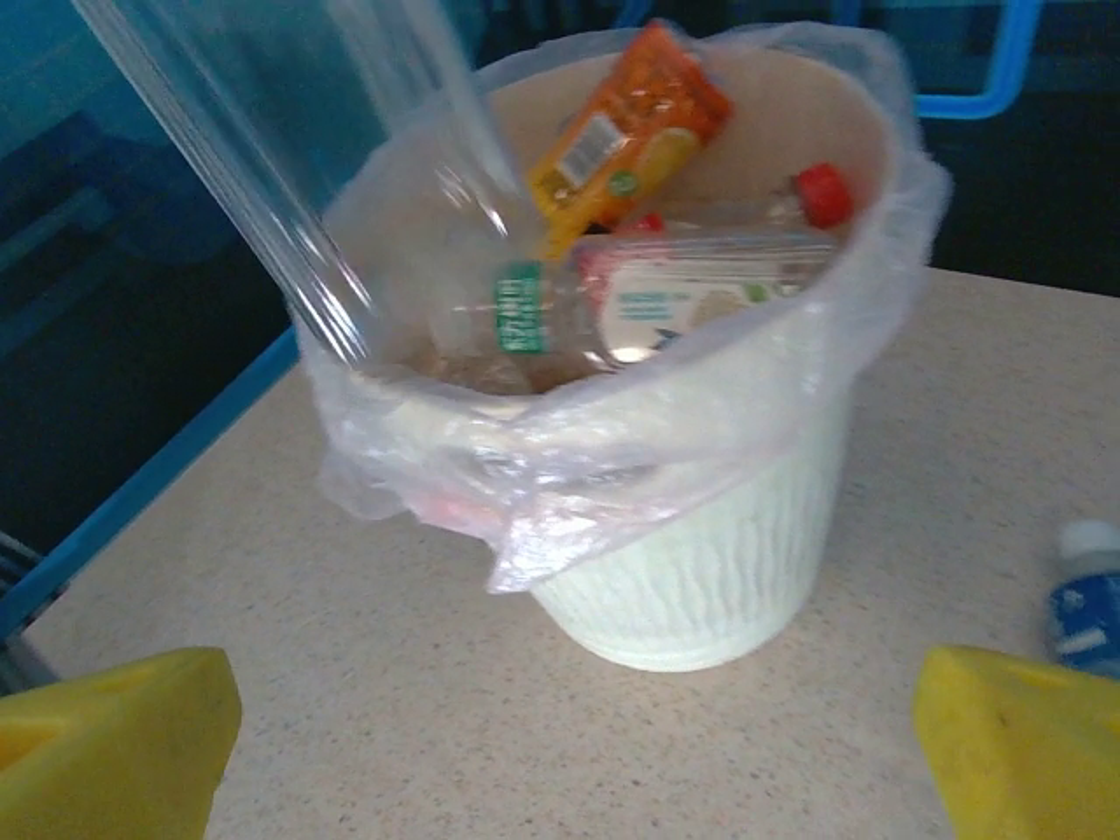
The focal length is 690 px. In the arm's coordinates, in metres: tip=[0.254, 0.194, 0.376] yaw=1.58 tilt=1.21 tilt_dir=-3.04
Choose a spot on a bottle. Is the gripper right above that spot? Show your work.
Bottle: at (1087, 602)
Going straight down, the gripper lands: below the picture
Offset right in the picture ≈ 0.211 m
Offset up in the picture ≈ 0.138 m
Picture right, in the arm's axes = (cos(yaw), sin(yaw)) = (cos(1.58), sin(1.58)) = (-0.009, 1.000)
Picture up, in the arm's axes = (-sin(yaw), cos(yaw)) = (-1.000, -0.009)
Move = offset right × picture right + offset up × picture up = 0.211 × (-0.009, 1.000) + 0.138 × (-1.000, -0.009) = (-0.140, 0.210) m
New position = tip + move = (0.254, 0.194) + (-0.140, 0.210) = (0.114, 0.404) m
Distance to move = √((-0.140)² + 0.210²) = 0.252 m
Lined up (within 0.02 m)? 0.252 ≥ 0.02, so no
